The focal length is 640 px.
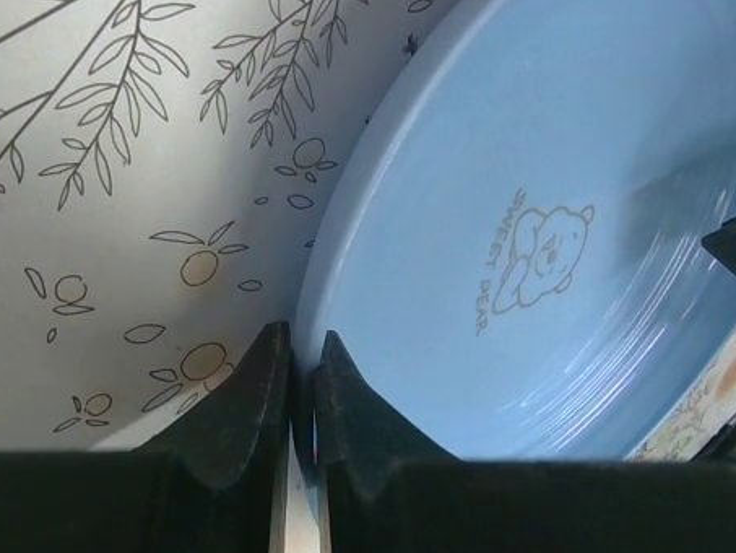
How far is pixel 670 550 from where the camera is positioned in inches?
1.28

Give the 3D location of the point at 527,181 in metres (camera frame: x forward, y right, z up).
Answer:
(0.178, 0.043, 0.026)

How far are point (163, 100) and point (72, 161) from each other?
0.063 feet

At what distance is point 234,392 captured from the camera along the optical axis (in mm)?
100

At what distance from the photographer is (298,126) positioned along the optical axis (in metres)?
0.131

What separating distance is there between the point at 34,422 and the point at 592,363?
0.193 m

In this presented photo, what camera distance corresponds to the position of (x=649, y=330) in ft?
0.814

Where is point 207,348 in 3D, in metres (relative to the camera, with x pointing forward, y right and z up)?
(0.141, -0.036, -0.016)

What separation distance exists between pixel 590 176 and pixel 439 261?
60 millimetres

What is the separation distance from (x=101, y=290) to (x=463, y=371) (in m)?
0.120

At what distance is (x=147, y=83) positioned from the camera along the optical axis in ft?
0.350

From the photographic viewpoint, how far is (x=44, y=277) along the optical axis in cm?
11.0

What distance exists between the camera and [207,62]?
0.368 ft

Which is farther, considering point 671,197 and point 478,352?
point 671,197

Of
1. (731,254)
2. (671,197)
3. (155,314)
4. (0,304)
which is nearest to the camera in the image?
(0,304)

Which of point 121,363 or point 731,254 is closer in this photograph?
point 121,363

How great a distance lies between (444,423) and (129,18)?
0.508 ft

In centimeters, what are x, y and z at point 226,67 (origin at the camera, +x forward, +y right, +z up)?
(11.5, -2.6, 3.9)

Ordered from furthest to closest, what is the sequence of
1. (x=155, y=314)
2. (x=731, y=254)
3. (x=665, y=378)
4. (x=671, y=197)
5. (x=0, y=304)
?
(x=665, y=378) > (x=671, y=197) > (x=731, y=254) > (x=155, y=314) > (x=0, y=304)

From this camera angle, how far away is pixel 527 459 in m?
0.241

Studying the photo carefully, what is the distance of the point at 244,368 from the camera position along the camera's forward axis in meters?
0.113

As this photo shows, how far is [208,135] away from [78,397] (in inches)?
2.33
